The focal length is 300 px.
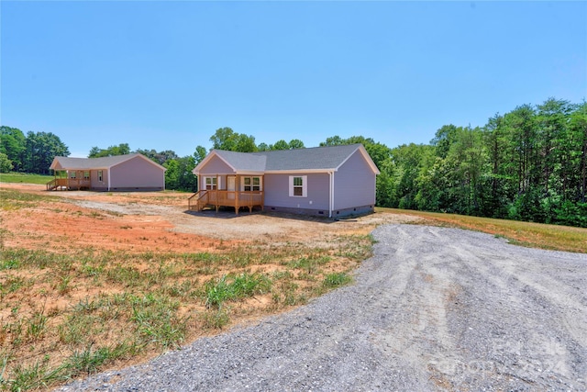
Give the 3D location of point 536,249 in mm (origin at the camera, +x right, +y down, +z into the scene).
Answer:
(7892, 1731, 9797)

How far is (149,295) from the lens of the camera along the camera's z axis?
4.92m

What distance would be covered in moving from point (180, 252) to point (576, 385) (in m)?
7.97

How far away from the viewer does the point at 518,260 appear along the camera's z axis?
8180 mm

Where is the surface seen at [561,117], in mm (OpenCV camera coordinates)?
(21242, -6173, 23844)

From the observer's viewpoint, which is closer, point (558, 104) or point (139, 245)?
point (139, 245)

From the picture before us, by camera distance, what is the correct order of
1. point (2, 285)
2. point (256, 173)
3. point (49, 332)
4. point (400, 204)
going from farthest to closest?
point (400, 204), point (256, 173), point (2, 285), point (49, 332)

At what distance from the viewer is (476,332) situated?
4012 millimetres

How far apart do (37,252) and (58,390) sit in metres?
6.27

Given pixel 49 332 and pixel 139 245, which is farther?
pixel 139 245

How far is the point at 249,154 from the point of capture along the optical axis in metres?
22.2

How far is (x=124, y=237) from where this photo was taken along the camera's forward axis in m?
10.2

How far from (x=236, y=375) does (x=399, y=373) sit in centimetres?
165

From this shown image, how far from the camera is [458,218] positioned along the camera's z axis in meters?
19.4

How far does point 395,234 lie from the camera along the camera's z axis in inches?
469

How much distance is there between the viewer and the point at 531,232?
551 inches

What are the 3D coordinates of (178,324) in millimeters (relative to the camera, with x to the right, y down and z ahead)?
(-1524, 1701, 3988)

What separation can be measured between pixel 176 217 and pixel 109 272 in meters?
10.7

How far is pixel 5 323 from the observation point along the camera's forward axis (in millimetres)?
3834

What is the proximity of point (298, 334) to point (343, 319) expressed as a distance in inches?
31.4

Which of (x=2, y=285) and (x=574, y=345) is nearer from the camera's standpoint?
(x=574, y=345)

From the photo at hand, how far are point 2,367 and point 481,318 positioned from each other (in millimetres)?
5831

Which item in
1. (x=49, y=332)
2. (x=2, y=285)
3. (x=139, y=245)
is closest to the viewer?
(x=49, y=332)
